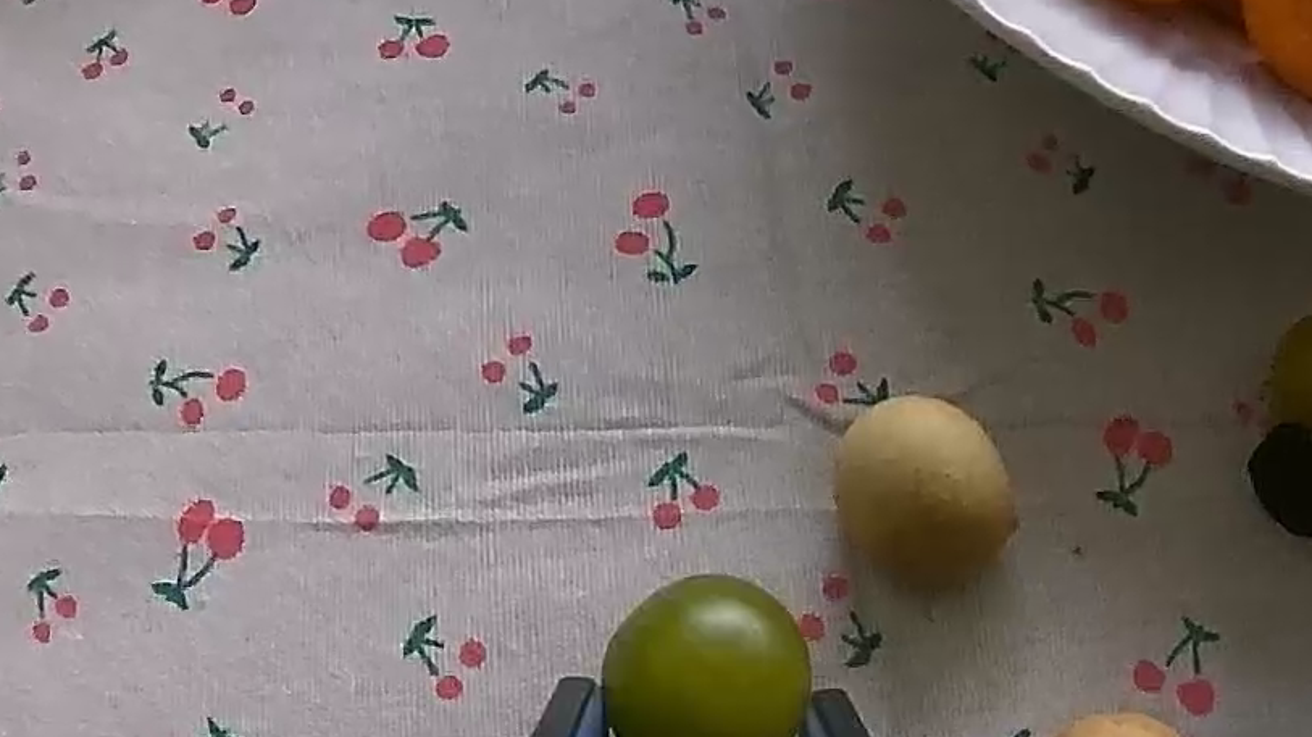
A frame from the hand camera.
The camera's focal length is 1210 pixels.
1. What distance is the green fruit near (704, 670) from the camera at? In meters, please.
Around 0.145 meters.
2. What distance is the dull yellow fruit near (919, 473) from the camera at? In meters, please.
Around 0.167 meters.
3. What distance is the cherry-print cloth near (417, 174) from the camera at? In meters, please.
Around 0.209 meters.
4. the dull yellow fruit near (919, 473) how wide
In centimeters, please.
Around 2.8 centimeters.
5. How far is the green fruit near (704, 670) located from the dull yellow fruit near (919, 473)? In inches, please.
Around 1.7 inches.
